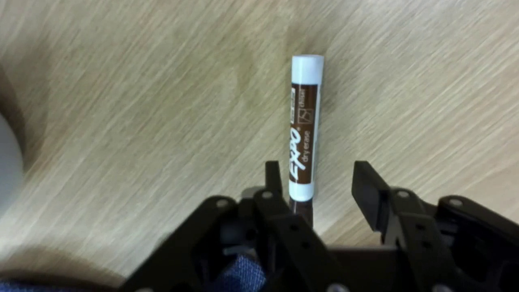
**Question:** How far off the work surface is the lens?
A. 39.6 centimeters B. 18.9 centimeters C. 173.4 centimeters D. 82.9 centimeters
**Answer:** B

